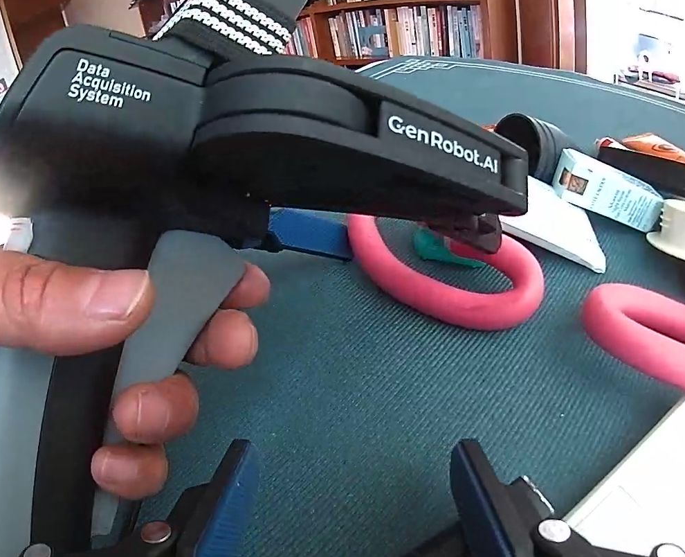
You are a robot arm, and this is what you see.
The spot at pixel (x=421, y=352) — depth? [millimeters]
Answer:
Roughly 173 mm.
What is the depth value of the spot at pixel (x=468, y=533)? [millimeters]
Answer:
Looks like 90 mm.
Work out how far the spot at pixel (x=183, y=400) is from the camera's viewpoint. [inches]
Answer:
3.8 in, roughly.
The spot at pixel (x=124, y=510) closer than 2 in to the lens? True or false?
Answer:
false
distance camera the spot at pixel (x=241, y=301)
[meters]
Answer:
Maybe 0.121 m.
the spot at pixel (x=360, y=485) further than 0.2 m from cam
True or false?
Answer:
false
